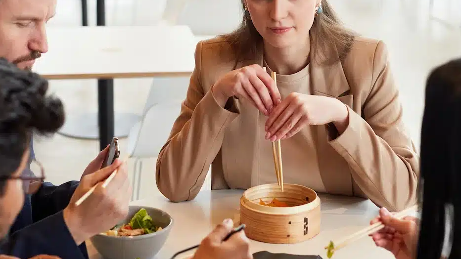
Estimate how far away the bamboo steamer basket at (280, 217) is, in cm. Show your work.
Edges: (239, 213), (320, 213)
Real span ≈ 15.5 cm
Span in the image = 320 - 239 = 81 px
Focal length ≈ 970 px
Distance = focal length * real span / span in the image = 970 * 15.5 / 81 = 185.6 cm
